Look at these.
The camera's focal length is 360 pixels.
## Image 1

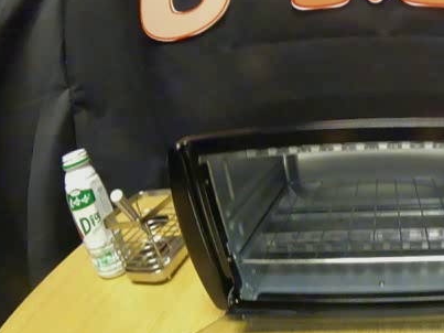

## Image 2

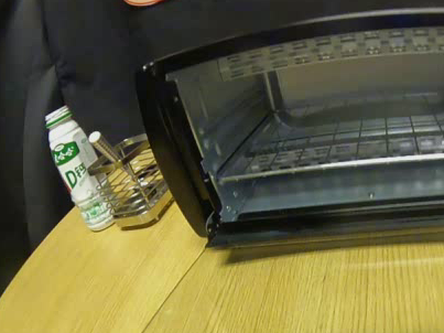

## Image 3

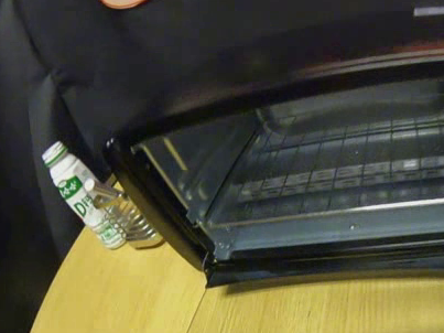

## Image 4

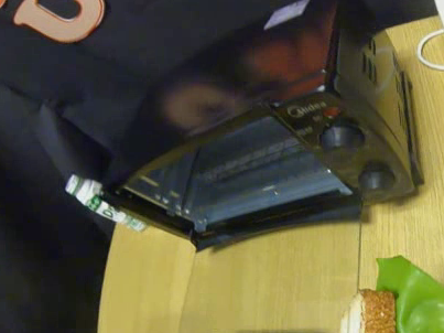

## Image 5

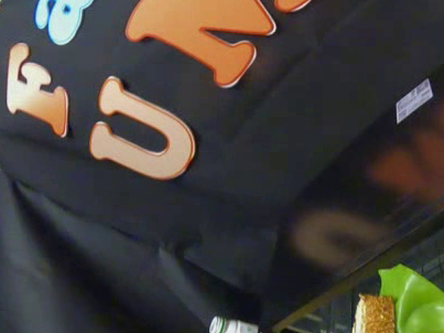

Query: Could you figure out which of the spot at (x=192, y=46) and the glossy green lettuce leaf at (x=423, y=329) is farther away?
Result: the spot at (x=192, y=46)
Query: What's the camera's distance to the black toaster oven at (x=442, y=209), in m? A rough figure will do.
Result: 0.19 m
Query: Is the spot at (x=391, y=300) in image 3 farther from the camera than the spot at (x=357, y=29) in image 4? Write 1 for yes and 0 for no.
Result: 0
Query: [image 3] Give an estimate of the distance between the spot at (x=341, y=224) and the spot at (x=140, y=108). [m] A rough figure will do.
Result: 0.75 m
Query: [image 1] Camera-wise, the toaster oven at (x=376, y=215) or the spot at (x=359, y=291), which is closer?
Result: the spot at (x=359, y=291)
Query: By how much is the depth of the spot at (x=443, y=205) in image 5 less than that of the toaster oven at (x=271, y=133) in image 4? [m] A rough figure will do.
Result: 0.31 m
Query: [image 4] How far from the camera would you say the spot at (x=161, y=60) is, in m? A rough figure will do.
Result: 0.88 m
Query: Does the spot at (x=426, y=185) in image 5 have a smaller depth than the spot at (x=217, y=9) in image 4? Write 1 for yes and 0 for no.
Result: 1
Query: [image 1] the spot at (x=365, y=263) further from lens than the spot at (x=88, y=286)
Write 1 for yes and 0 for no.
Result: 0
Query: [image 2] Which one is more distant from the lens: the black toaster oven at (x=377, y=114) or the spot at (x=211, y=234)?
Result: the black toaster oven at (x=377, y=114)
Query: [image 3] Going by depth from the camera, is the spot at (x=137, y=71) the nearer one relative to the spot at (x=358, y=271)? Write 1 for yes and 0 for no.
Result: 0
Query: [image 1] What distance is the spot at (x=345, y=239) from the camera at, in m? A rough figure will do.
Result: 0.34 m
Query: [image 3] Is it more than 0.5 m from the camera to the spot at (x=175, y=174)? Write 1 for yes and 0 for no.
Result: 0
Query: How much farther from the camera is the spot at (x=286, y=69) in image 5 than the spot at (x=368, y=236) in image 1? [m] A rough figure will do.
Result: 0.31 m
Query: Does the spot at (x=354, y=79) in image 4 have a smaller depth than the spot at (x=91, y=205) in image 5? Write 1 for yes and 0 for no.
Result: 1
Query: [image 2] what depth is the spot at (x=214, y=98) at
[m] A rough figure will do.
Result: 0.32 m
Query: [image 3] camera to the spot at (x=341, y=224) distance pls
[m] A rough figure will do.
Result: 0.29 m
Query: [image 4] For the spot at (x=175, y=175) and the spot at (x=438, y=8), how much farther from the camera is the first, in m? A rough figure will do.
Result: 0.24 m
